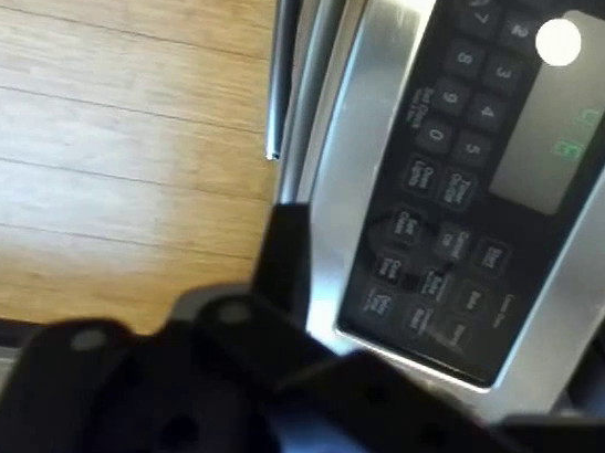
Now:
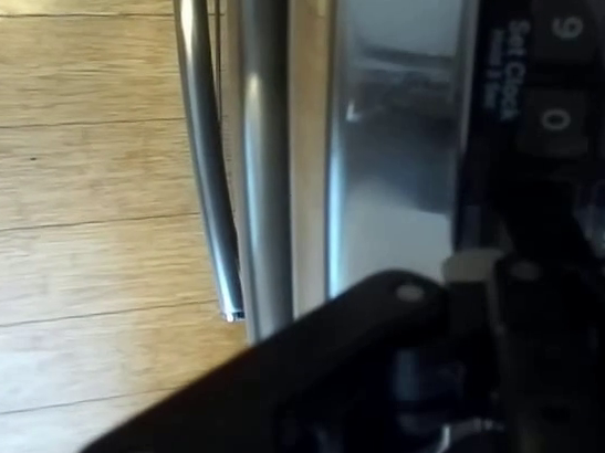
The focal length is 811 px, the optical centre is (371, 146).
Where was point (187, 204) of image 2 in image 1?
[259, 50]
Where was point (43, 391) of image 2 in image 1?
[111, 163]
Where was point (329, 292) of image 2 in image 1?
[316, 178]
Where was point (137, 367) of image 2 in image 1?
[186, 167]
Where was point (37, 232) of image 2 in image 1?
[136, 37]
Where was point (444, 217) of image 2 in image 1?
[375, 162]
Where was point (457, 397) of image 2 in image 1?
on the gripper
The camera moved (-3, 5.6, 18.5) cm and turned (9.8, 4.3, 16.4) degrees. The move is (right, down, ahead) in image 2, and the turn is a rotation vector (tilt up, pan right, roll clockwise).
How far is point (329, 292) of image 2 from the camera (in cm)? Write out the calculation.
Same point in image 1: (316, 178)
Lens distortion: small
Corrected for the turn = (316, 178) rotated by (-9.8, -4.3, -16.4) degrees = (285, 342)
Disparity in y = 342 - 292 = 50 px
Pixels from centre = 342 - 146 = 196 px
Depth = (focal length × move down - pixels from centre × move ahead) / disparity = (811 × 5.6 - 196 × 18.5) / 50 = (4541.6 - 3626) / 50 = 915.6 / 50 = 18.3 cm
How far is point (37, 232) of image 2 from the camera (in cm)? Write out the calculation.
Same point in image 1: (136, 37)
Lens distortion: small
Corrected for the turn = (136, 37) rotated by (-9.8, -4.3, -16.4) degrees = (67, 255)
Disparity in x = 67 - 37 = 30 px
Pixels from centre = 67 - 371 = -304 px
Depth = (focal length × move right - pixels from centre × move ahead) / disparity = (811 × (-3) - (-304) × 18.5) / 30 = (-2433 - (-5624)) / 30 = 3191 / 30 = 106.4 cm
